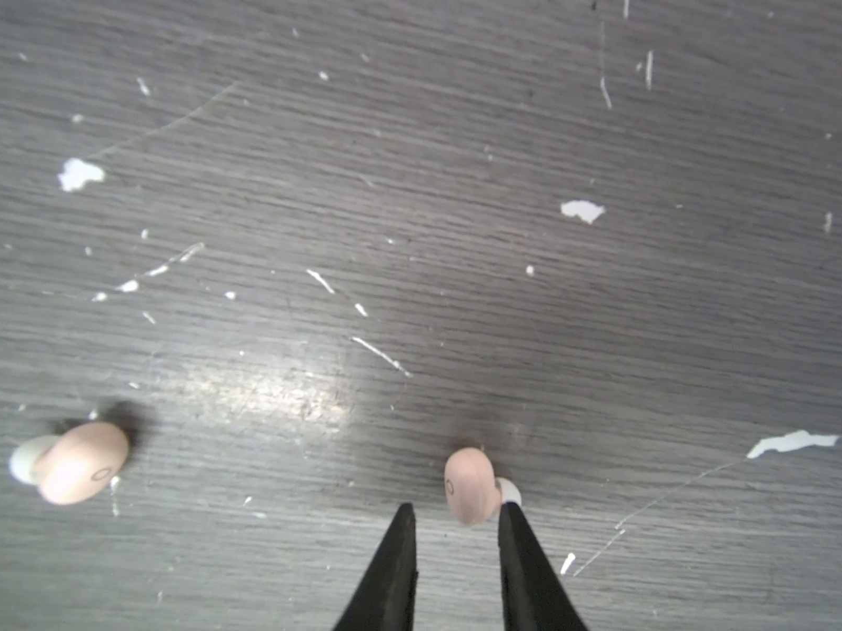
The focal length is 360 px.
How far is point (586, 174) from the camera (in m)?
0.103
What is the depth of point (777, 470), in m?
0.129
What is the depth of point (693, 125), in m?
0.103
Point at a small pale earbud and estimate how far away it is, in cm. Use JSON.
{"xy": [70, 463], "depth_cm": 9.2}
